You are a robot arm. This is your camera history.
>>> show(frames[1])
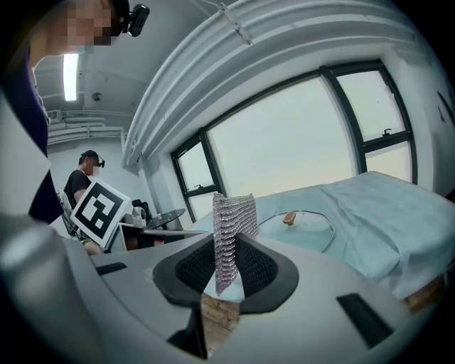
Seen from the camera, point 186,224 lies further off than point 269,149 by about 85.5 cm.
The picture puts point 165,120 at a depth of 130.2 cm.
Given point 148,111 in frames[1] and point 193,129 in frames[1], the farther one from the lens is point 193,129 in frames[1].
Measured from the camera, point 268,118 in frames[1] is 106.6 cm away.
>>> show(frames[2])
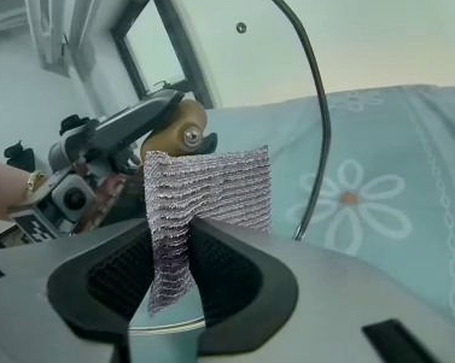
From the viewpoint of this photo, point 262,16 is 69.6 cm away.
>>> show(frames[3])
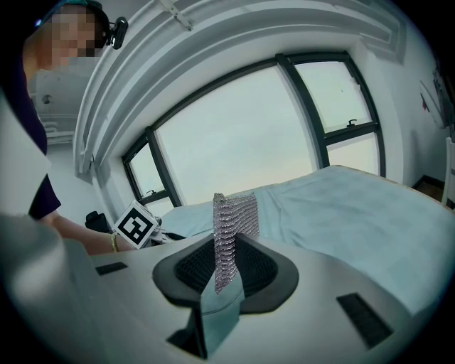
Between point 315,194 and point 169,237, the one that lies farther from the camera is point 315,194.
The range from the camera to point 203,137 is 107.3 cm.
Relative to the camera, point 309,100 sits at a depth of 63.1 cm.
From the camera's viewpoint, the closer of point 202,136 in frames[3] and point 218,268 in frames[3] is point 218,268 in frames[3].
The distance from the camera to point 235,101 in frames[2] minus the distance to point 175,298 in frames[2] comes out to 104.5 cm.
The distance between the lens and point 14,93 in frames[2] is 113.9 cm.
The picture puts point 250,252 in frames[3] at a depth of 7.6 cm.
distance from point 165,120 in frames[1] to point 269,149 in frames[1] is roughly 146.2 cm
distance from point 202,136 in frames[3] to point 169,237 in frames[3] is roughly 105.4 cm
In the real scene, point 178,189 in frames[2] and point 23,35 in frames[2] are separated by 329.9 cm, point to point.
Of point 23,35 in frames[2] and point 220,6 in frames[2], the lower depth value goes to point 220,6 in frames[2].
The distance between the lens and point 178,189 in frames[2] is 9.9 cm.
